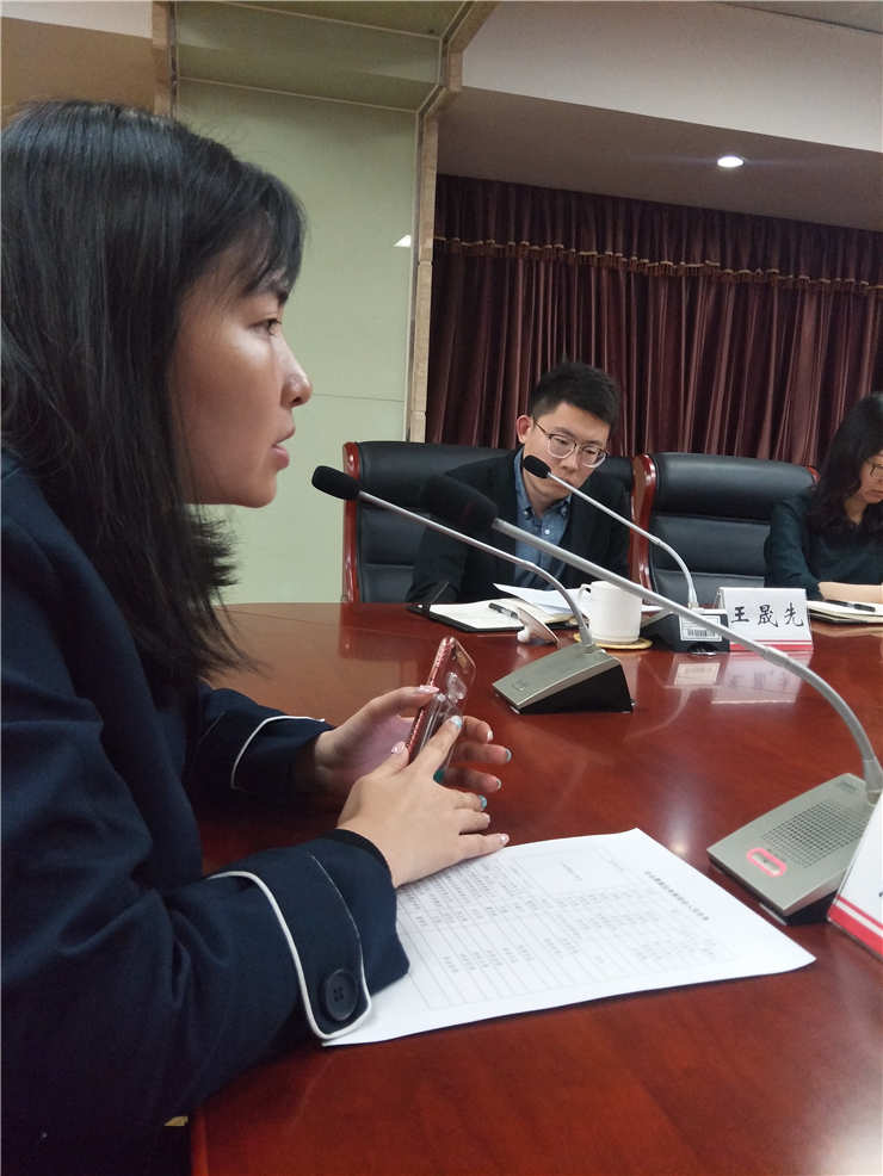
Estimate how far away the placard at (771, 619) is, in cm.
135.2
